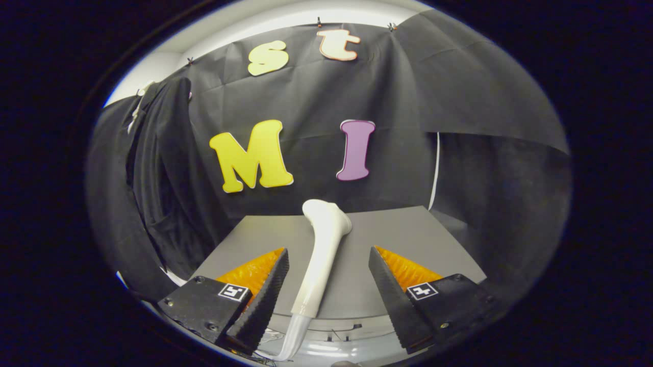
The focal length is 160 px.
Query: closest to cam between the spot at pixel (351, 90) and the grey table near (438, 239)?
Result: grey table near (438, 239)
Query: Any idea how far the spot at pixel (214, 130) is from the spot at pixel (245, 206) in centimeters? Number only.
Result: 45.8
Query: Need to know how much deeper the spot at pixel (245, 206) is than the spot at pixel (268, 132). Answer in centimeters. Number only.
Result: 11.6
Query: Compute the depth of the spot at pixel (214, 130) in camera coordinates. Answer in centimeters. Number only.
Result: 57.4
Query: From the camera's point of view, is the spot at pixel (434, 258) or the spot at pixel (410, 241) farther away?
Result: spot at pixel (410, 241)
